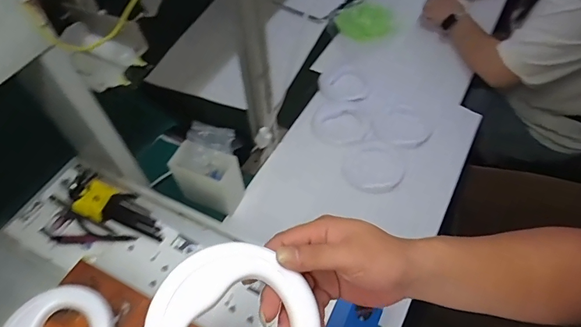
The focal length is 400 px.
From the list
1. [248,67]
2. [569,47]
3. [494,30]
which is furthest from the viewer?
[494,30]

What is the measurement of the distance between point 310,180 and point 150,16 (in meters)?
0.802

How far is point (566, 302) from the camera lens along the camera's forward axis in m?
0.389

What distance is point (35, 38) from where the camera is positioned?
444mm

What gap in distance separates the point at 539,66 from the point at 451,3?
0.340 meters

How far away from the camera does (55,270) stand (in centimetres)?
56.6

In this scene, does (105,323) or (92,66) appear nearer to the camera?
(105,323)

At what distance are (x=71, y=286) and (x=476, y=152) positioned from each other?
3.829 ft

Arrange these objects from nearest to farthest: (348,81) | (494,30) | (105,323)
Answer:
1. (105,323)
2. (348,81)
3. (494,30)

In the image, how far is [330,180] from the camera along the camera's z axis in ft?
2.751

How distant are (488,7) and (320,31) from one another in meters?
0.546

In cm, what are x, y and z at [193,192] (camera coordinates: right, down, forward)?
(-19.1, 5.7, 79.1)

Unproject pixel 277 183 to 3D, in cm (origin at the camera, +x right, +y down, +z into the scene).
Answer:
(-2.6, 4.2, 83.4)

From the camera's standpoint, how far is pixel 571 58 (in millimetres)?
849

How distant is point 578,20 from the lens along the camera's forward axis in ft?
2.618

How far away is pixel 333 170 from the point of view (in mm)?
846

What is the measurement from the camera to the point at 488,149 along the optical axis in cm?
124.7

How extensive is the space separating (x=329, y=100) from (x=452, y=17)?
1.404 feet

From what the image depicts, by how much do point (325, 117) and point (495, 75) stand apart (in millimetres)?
403

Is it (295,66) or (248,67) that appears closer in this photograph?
(248,67)

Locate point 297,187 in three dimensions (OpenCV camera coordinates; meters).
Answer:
(0.014, 0.050, 0.837)

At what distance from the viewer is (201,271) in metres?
0.318

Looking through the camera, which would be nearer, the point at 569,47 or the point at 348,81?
the point at 569,47
